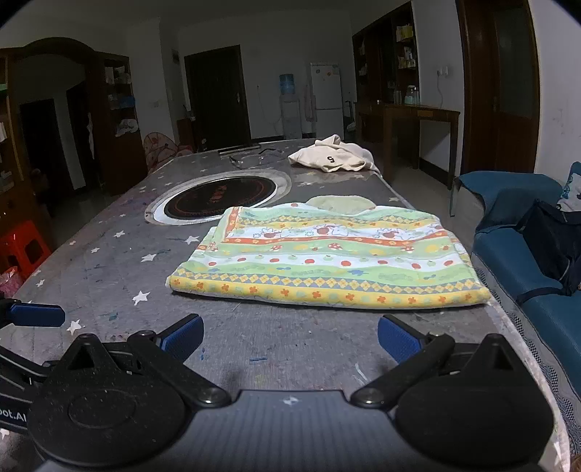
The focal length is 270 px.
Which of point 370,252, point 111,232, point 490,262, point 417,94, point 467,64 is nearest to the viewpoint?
point 370,252

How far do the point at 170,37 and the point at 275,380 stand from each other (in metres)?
5.293

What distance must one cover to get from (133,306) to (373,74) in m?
4.702

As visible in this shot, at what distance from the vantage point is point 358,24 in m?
3.347

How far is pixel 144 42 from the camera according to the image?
284.2 centimetres

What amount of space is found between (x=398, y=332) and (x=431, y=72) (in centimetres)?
303.5

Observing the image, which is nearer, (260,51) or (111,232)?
(111,232)

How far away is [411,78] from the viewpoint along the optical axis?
256.0 centimetres

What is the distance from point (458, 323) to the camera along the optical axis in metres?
0.196

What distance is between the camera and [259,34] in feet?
12.086

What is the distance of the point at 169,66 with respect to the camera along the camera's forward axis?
335.5 centimetres

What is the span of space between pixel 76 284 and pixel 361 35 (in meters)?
5.087

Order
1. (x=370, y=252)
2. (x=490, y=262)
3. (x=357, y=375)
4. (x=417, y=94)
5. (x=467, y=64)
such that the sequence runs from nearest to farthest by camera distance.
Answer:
(x=357, y=375) < (x=370, y=252) < (x=490, y=262) < (x=467, y=64) < (x=417, y=94)

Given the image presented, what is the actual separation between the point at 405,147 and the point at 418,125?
1.410 ft

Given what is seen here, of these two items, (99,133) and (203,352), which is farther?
(99,133)

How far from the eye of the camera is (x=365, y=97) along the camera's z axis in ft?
13.240

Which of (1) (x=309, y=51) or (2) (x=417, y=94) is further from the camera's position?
(1) (x=309, y=51)

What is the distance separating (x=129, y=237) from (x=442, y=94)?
281.4cm

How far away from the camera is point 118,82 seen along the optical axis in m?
2.860

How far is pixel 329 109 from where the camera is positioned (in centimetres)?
414.3

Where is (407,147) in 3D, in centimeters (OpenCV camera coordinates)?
(148.2, -130.7, 300.9)

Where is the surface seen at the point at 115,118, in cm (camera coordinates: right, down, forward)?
(-256.1, -193.6, 298.0)

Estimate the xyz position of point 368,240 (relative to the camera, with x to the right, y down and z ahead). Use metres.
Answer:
(0.084, -0.011, 0.286)
